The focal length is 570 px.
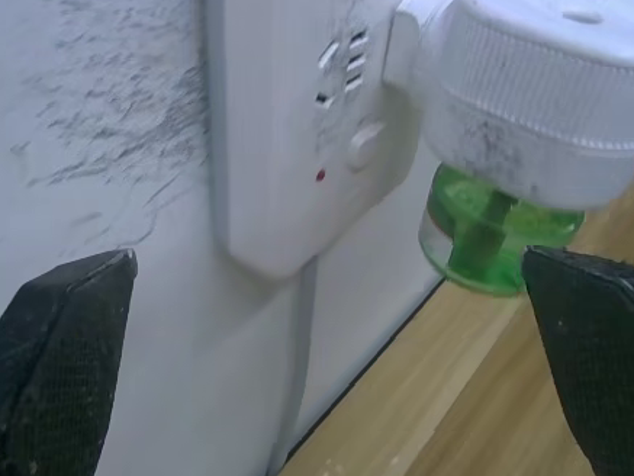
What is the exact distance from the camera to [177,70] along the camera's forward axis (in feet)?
0.43

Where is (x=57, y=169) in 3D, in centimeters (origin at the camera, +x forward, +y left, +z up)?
(12.1, 5.7, 1.5)

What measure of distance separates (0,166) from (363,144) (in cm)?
10.2

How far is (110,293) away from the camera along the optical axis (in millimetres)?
89

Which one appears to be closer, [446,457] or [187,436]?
[187,436]

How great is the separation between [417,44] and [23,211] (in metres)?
0.10

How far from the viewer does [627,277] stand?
8.1 centimetres

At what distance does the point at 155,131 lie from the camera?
136 millimetres

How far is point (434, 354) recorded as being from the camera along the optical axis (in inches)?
14.70

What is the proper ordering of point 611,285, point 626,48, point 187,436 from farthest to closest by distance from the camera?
point 187,436
point 626,48
point 611,285

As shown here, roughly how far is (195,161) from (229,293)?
0.06 m

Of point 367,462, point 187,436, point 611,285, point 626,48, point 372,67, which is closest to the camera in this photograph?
point 611,285

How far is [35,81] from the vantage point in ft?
0.35

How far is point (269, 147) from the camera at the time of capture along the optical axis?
0.14m

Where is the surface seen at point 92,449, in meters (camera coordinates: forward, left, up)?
(0.079, 0.032, -0.030)

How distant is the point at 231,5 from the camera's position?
0.395 ft

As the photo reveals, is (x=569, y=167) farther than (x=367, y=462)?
No

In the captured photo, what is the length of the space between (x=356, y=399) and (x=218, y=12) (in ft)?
0.88

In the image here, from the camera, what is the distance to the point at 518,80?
118 mm

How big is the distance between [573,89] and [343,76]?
6.0cm

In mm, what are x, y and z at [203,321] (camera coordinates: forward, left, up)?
(195, 39, -28)

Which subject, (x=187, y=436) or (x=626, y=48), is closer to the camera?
(x=626, y=48)

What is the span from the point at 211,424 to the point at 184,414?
2.6 cm
